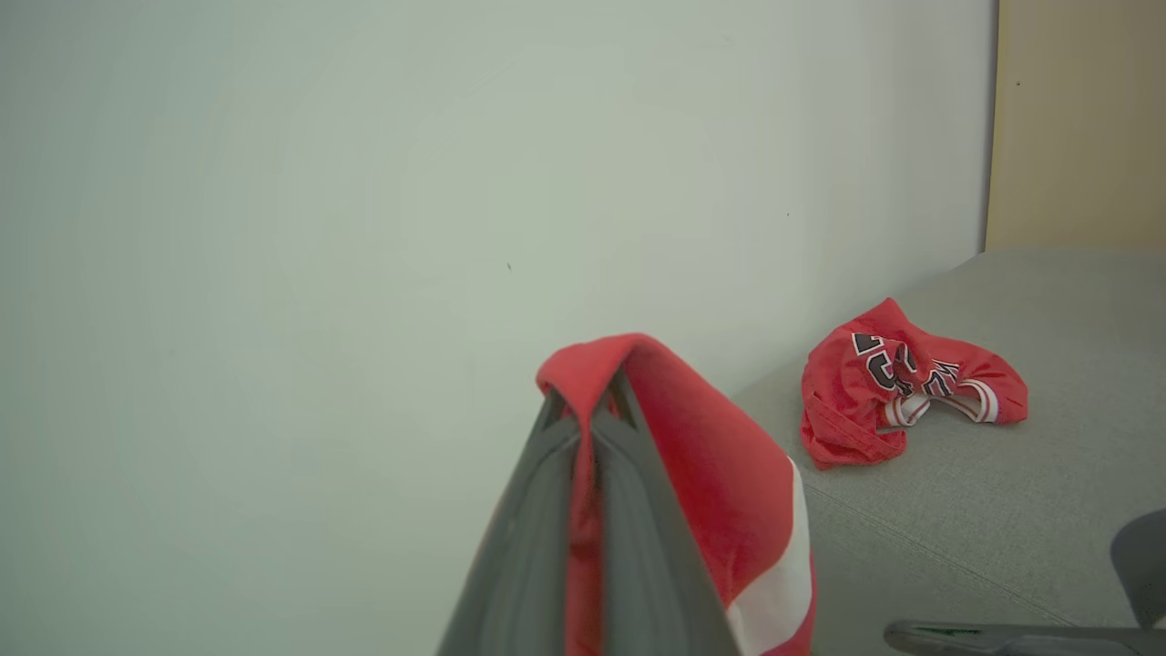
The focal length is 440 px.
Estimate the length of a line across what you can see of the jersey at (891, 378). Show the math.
Real size ≈ 22.7 cm
Endpoints: (804, 404), (987, 350)
Apparent size = sqrt((987 - 804)^2 + (404 - 350)^2) = 191 px
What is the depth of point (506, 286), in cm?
58.9
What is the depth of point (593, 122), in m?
0.599
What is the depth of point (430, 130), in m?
0.500
